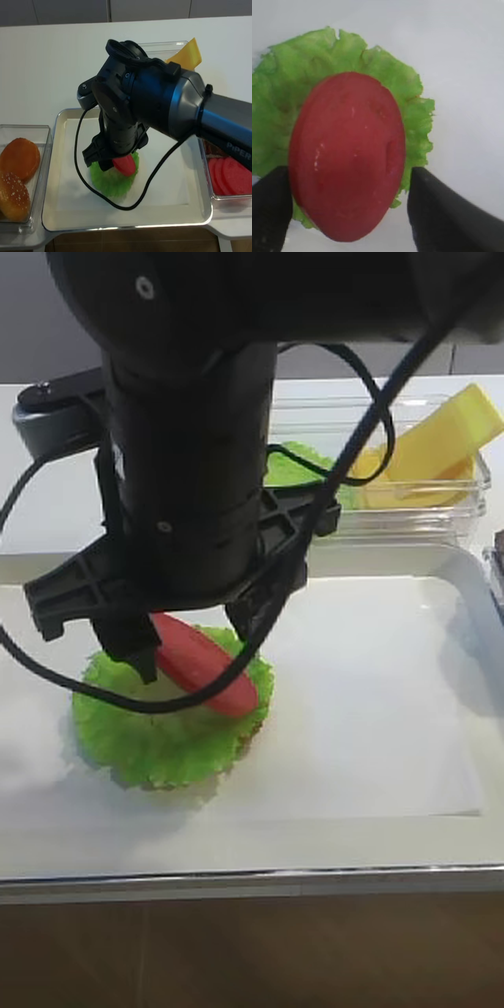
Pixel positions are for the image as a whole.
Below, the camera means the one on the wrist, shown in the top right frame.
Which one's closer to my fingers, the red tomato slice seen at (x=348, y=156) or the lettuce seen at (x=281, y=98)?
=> the red tomato slice
